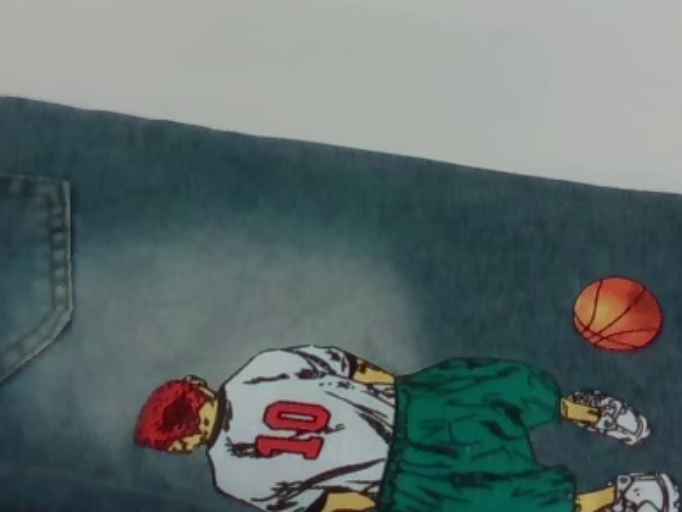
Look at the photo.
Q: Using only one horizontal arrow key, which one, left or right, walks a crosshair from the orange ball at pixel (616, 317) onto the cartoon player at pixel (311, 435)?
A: left
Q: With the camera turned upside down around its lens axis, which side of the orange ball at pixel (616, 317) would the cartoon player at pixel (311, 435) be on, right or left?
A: right
